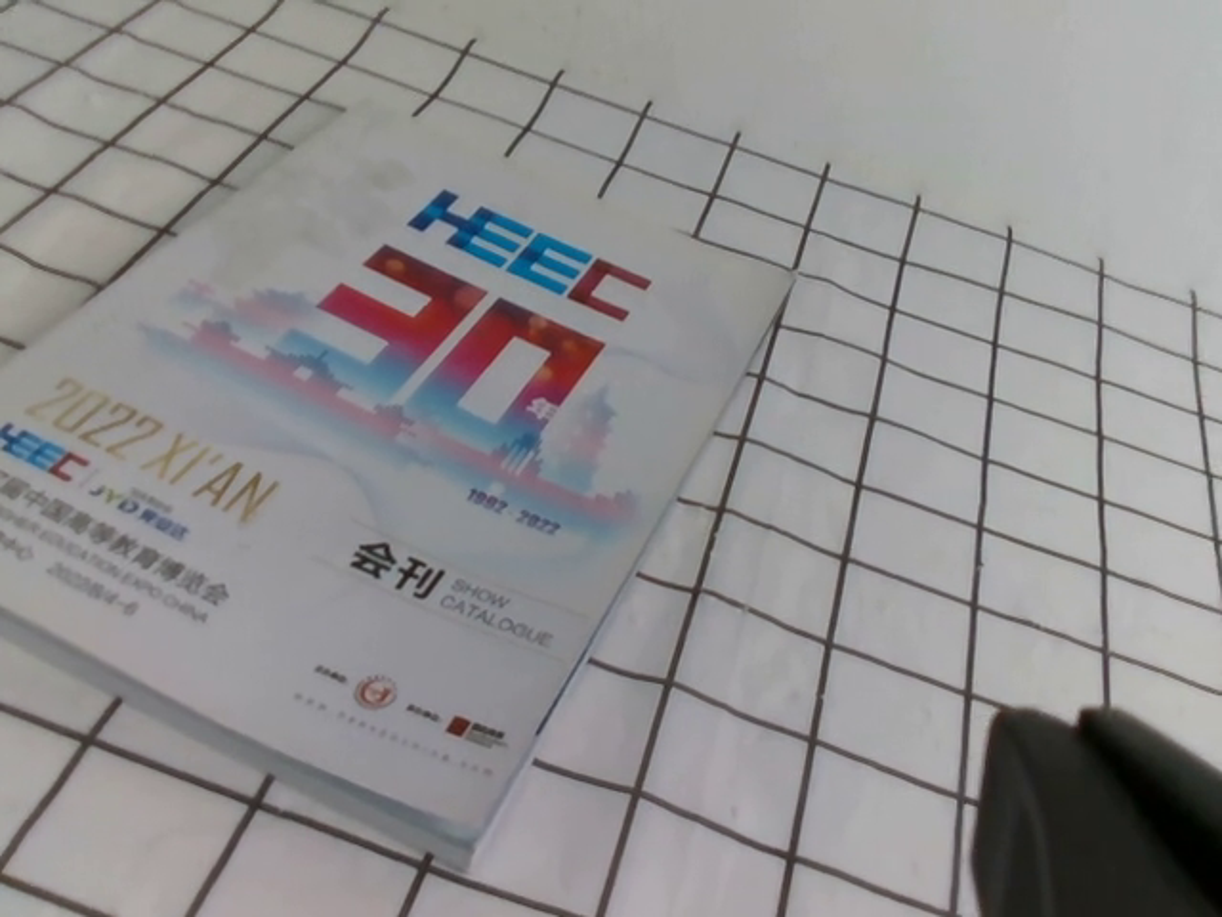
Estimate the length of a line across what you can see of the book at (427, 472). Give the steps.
Actual size ≈ 21.4 cm
Edges: (94, 300), (629, 576)
Apparent size = √((629 - 94)² + (576 - 300)²) = 602 px
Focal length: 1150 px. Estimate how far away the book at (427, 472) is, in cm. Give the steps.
Distance from the camera = focal length × actual size / apparent size = 1150 × 21.4 / 602 = 40.9 cm
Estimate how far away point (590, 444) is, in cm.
42.0
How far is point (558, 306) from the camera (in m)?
0.469
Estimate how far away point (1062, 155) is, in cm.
56.9
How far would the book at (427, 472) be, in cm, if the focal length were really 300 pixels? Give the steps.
Distance from the camera = focal length × actual size / apparent size = 300 × 21.4 / 602 = 10.7 cm
